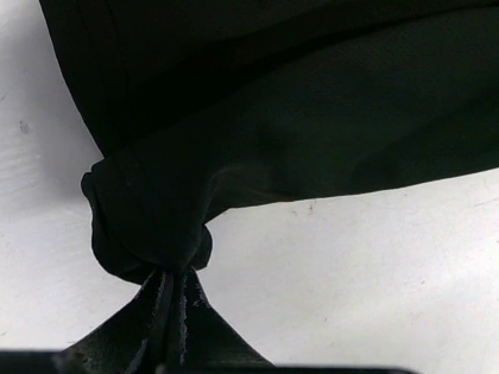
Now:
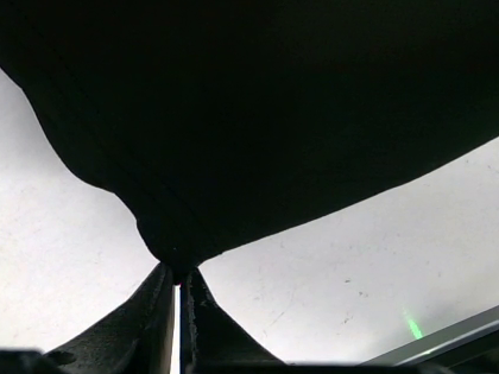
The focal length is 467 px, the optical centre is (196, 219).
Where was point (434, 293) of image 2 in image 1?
out of view
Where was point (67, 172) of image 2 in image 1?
hidden
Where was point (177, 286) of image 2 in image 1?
on the gripper
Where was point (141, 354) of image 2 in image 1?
on the gripper
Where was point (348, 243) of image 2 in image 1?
out of view
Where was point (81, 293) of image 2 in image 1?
out of view
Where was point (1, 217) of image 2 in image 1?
hidden
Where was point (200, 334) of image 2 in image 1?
on the gripper
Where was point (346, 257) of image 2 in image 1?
out of view
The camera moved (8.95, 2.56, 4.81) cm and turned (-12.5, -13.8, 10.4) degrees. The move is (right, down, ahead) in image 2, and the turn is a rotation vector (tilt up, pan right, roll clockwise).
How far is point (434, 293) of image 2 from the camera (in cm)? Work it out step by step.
In image 1: out of view, so can't triangulate
Depth by eye ≈ 26.1 cm
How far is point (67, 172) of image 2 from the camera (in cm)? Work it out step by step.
In image 1: hidden, so can't triangulate
Depth by eye ≈ 17.5 cm
